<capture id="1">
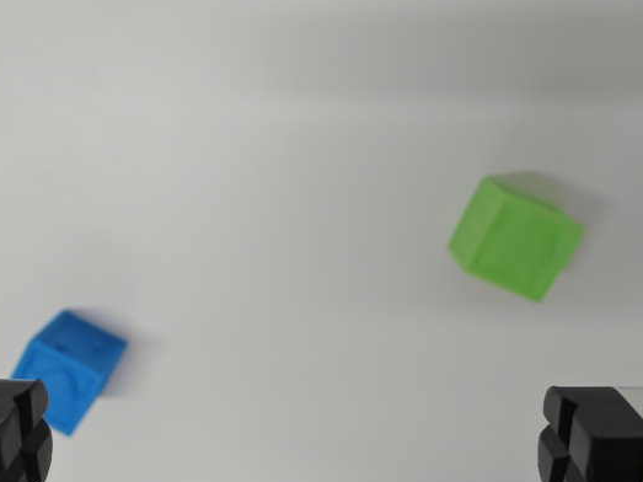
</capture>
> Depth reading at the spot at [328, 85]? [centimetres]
41.1cm
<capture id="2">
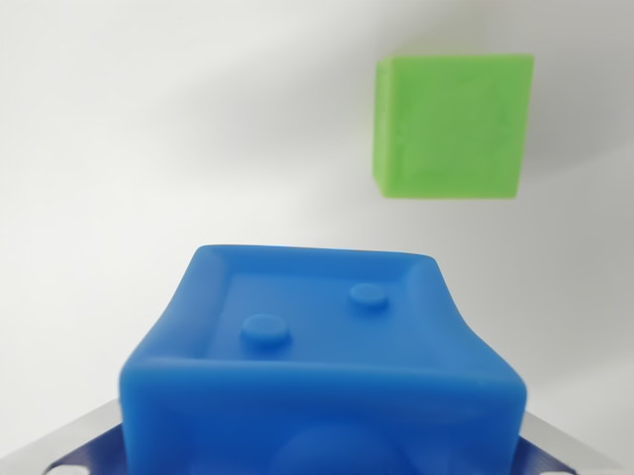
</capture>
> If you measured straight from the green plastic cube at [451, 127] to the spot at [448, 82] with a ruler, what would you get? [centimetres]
1.6cm
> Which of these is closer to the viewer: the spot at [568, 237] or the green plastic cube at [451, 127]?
the green plastic cube at [451, 127]
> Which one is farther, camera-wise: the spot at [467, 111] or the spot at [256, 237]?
the spot at [256, 237]
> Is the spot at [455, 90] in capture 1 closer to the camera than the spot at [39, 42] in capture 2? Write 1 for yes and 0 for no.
0
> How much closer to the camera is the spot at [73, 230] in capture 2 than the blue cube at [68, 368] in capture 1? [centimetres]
15.2cm
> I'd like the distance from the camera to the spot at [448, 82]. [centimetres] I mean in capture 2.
18.9cm
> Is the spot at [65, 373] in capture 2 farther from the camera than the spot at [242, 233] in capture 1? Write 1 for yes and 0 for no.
0
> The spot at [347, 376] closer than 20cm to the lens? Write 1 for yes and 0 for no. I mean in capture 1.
0
